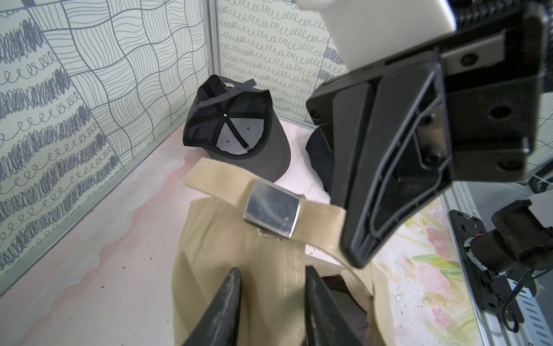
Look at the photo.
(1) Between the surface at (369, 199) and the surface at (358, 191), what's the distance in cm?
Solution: 0.5 centimeters
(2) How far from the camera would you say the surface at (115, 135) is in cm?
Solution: 39.6 centimeters
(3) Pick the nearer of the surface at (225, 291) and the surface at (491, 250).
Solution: The surface at (225, 291)
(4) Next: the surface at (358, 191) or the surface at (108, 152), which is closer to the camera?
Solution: The surface at (358, 191)
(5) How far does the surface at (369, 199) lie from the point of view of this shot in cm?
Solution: 7.5 centimeters
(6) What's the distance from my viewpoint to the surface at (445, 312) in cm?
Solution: 33.5 centimeters
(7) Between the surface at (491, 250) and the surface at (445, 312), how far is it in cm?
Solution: 14.1 centimeters
